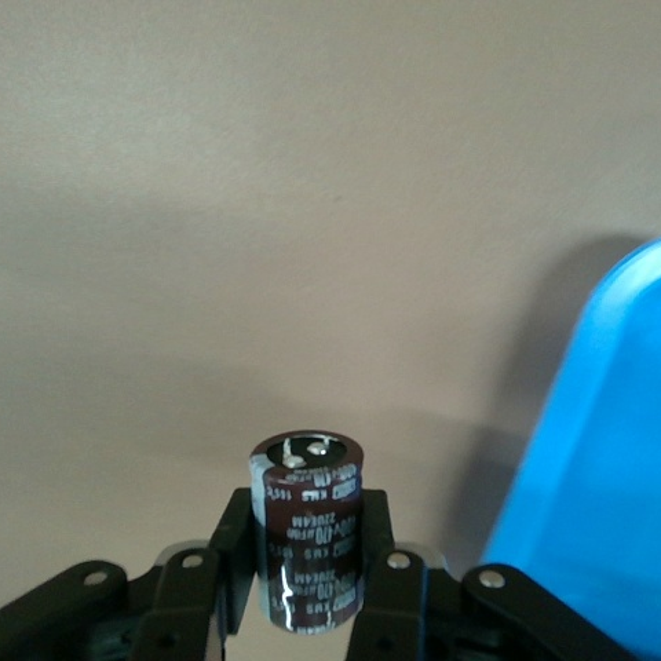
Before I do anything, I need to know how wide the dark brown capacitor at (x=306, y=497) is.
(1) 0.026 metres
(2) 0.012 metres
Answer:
1
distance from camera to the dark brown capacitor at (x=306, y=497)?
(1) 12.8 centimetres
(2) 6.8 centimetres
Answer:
1
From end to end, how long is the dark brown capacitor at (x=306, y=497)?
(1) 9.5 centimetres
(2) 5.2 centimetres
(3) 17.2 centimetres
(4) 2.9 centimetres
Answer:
2
